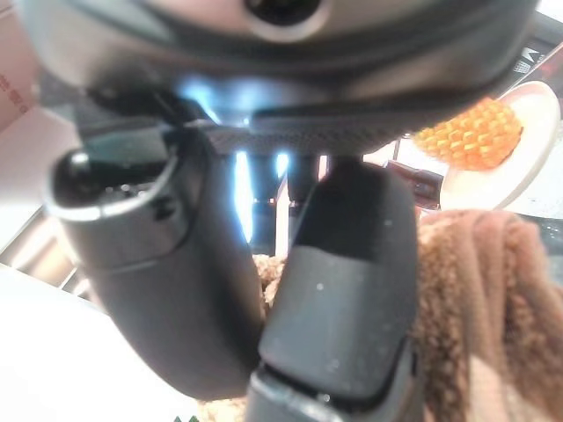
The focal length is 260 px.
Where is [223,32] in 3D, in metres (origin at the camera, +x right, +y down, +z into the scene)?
(-0.009, -0.029, 0.041)

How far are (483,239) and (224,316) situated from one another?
0.07 metres

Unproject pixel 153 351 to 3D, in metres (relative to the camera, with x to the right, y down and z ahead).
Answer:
(-0.032, 0.032, 0.065)

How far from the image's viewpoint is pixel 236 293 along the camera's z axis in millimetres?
66

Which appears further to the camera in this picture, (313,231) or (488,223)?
(488,223)

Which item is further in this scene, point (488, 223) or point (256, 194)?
point (256, 194)

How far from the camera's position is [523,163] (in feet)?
0.97

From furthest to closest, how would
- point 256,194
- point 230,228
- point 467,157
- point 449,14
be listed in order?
point 467,157 → point 256,194 → point 230,228 → point 449,14

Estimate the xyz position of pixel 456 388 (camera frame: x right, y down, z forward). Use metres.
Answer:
(0.040, 0.038, 0.061)

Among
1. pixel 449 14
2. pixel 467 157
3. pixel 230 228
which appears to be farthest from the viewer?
pixel 467 157

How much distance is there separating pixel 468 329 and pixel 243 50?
77mm

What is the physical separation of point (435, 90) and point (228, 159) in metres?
0.05

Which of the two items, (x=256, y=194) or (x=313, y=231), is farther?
(x=256, y=194)

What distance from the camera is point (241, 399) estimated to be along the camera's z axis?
0.309 ft

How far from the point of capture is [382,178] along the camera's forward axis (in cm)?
5.6

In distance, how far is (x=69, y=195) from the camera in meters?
0.05

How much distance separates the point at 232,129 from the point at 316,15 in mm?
29

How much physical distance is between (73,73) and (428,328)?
0.09m

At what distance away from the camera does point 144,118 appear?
48 mm

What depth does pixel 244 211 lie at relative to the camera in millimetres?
131

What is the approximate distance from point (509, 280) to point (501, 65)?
5.0 cm

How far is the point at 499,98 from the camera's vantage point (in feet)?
1.16

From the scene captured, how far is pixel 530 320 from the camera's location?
61 millimetres
